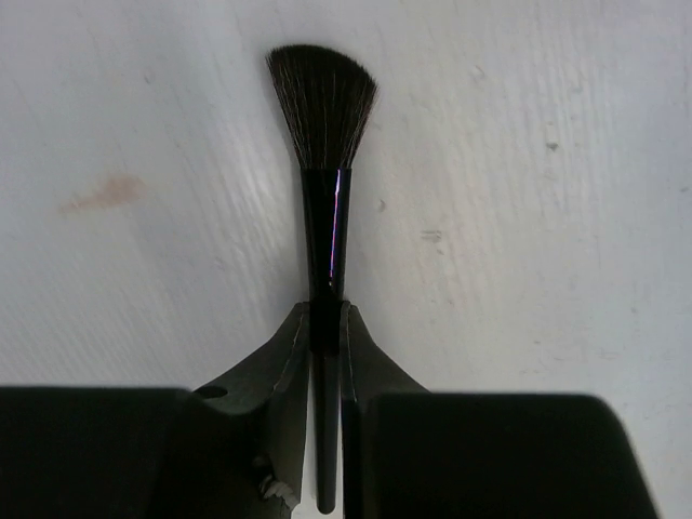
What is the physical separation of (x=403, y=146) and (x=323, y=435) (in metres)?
0.104

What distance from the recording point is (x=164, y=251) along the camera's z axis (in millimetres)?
141

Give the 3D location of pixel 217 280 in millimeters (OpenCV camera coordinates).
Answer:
(-44, 5, 144)

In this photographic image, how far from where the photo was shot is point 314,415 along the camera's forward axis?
15.6 centimetres

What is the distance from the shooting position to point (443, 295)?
144 mm

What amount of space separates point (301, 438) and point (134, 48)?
0.116 m

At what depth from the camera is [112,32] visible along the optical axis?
11.7cm

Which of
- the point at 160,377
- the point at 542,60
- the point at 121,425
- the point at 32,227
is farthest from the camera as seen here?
the point at 160,377

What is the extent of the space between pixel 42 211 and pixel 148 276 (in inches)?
1.52

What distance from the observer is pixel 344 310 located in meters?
0.134

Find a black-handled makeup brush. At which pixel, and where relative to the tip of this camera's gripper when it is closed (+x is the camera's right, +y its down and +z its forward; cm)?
(325, 205), offset (0.0, -3.4, -2.5)

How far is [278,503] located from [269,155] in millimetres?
93

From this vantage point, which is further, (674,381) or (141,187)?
(674,381)

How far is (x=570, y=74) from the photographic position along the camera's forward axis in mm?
118

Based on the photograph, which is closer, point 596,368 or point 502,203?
point 502,203

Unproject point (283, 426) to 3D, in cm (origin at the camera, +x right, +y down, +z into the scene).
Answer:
(-1.1, 2.8, 7.4)

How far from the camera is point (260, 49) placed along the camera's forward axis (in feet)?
0.385

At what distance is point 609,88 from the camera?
119 millimetres
